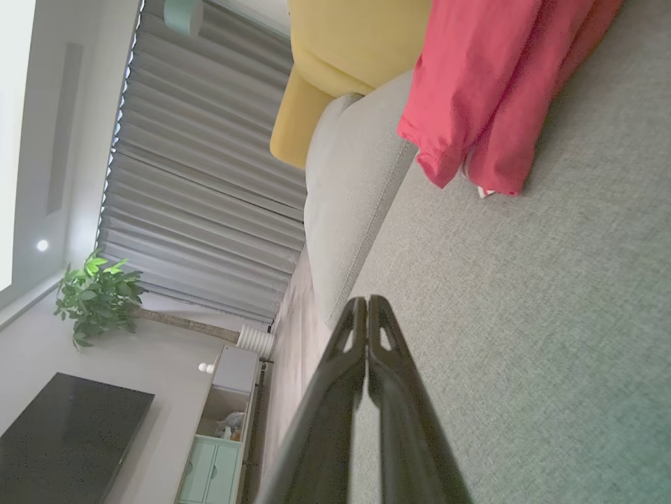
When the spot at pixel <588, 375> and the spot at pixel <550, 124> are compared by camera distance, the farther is the spot at pixel <550, 124>.
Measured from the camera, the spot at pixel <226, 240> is 3944 mm away.
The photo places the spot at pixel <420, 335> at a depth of 222 mm.
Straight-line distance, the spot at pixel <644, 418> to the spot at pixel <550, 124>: 149 mm.
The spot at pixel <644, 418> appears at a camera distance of 96 mm.
